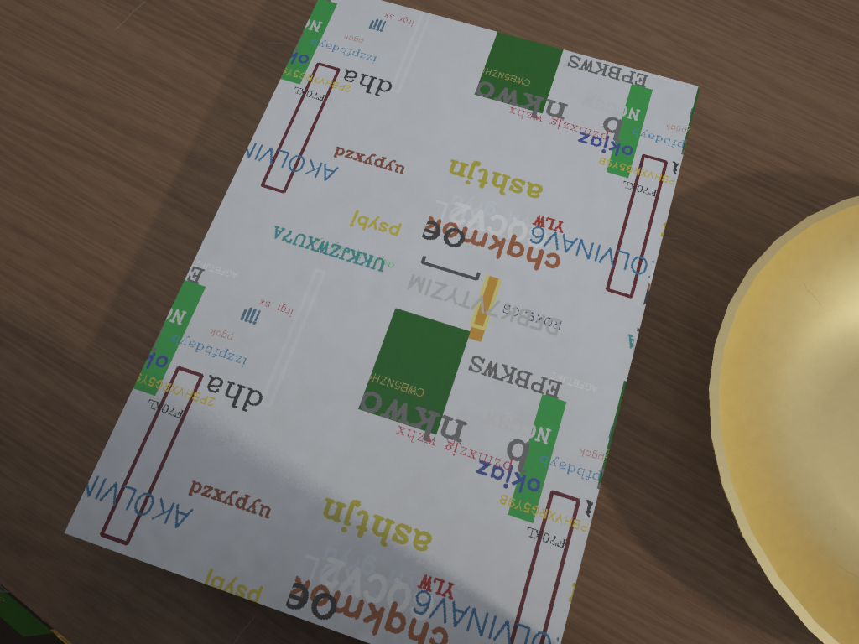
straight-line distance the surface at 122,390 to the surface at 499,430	139 millimeters.
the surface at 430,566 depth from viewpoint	226 millimeters.
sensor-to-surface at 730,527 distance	260 millimeters.
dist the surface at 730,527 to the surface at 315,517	142 millimeters.
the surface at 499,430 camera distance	239 millimeters.
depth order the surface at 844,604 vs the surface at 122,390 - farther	The surface at 122,390.
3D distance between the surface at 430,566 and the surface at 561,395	68 millimeters.
